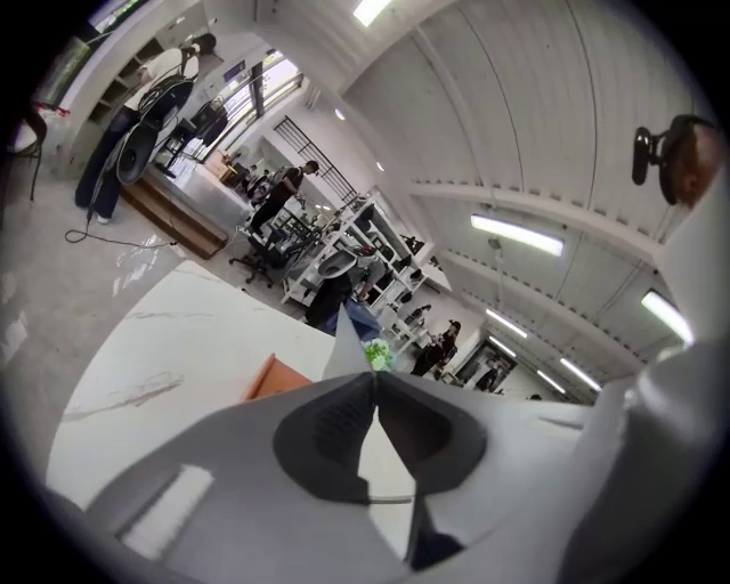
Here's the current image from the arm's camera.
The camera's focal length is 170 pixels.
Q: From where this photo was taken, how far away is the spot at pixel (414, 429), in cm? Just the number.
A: 6.2
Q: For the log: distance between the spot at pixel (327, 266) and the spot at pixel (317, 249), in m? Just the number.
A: 0.941
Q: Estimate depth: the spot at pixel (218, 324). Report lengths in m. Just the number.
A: 0.293
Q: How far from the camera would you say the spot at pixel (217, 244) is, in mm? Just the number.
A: 1668
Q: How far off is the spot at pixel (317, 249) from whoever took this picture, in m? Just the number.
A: 2.651
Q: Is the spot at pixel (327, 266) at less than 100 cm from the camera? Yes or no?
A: No.
